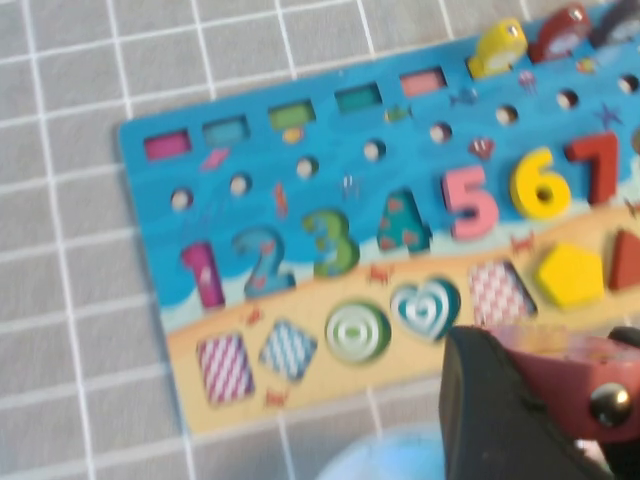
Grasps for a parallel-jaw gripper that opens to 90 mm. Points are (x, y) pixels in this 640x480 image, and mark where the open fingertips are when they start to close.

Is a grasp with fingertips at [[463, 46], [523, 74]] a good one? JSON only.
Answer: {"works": true}

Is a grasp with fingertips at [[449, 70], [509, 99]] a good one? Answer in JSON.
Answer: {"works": false, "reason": "slips"}

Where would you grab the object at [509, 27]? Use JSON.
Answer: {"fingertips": [[487, 15], [500, 104]]}

